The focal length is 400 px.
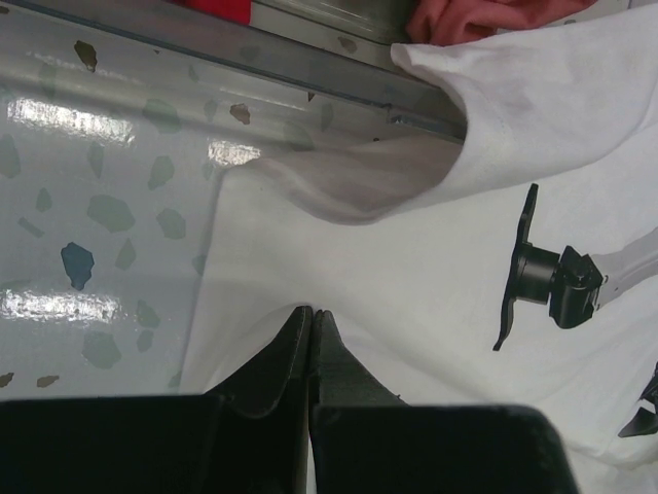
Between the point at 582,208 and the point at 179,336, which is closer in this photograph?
the point at 179,336

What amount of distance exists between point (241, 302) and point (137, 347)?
5.4cm

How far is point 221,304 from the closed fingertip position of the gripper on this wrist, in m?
0.078

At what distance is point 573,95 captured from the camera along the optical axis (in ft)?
0.532

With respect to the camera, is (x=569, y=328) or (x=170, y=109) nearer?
(x=170, y=109)

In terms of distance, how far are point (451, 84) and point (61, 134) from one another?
16.2 centimetres

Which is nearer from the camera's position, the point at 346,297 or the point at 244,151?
the point at 244,151

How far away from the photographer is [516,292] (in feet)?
0.918

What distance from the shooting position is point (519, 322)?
28.4 cm

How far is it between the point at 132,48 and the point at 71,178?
0.063 metres

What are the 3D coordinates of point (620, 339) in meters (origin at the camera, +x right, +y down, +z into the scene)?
(0.237, 0.074, 0.329)

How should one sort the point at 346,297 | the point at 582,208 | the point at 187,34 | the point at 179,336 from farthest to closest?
the point at 582,208, the point at 346,297, the point at 179,336, the point at 187,34

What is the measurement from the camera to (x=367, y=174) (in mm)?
202

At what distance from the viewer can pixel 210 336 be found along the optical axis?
208 mm

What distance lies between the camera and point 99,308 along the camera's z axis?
187 mm

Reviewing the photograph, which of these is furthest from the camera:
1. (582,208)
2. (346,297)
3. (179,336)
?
(582,208)

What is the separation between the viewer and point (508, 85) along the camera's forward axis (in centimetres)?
15.4

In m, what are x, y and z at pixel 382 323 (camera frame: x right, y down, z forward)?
(0.029, 0.044, 0.243)

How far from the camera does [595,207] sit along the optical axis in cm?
29.6

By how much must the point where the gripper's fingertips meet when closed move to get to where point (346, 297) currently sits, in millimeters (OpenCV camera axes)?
(15, 3, 84)

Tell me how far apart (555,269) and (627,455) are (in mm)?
212

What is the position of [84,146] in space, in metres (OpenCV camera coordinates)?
(-0.110, -0.046, 0.175)

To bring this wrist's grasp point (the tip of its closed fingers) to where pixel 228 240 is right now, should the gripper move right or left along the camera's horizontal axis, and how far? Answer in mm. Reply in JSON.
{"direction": "left", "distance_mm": 46}

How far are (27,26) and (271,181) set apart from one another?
116 mm

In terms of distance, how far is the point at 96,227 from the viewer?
181mm

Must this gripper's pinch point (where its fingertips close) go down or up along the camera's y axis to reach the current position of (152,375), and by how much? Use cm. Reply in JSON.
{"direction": "down", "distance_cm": 3.8}

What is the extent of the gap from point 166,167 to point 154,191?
1.3cm
